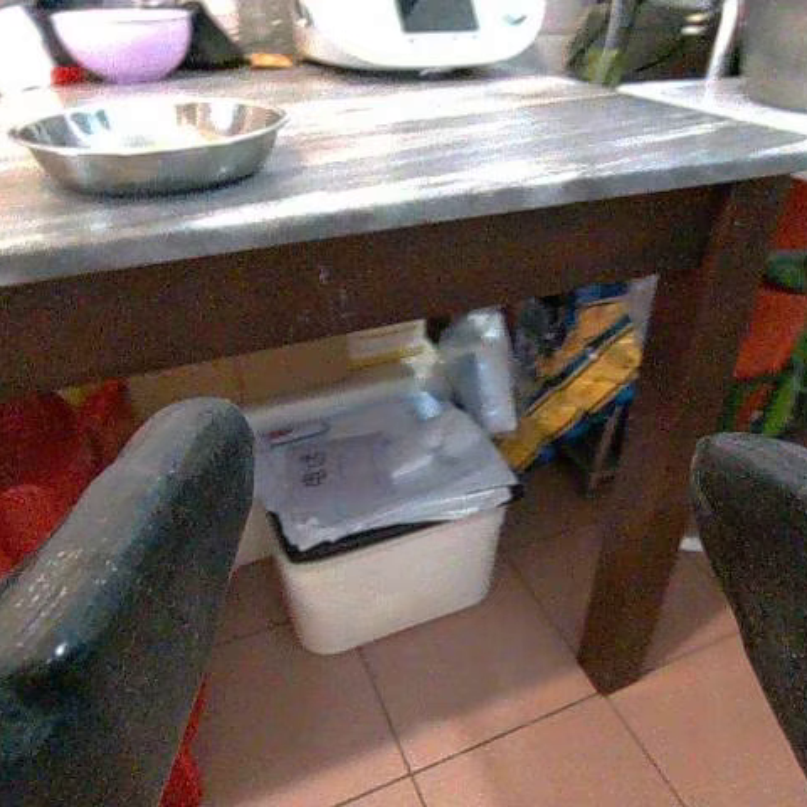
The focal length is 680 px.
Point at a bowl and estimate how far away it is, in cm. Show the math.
Pixel: (130, 46)
Endpoints: (63, 45), (189, 45)
Size in pixels = 189 - 63 = 126 px
Real size: about 12.8 cm
Depth = focal length * real size / size in pixels = 680 * 12.8 / 126 = 69.1 cm
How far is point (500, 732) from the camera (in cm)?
88.4
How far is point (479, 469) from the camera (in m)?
0.909
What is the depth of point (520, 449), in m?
1.060
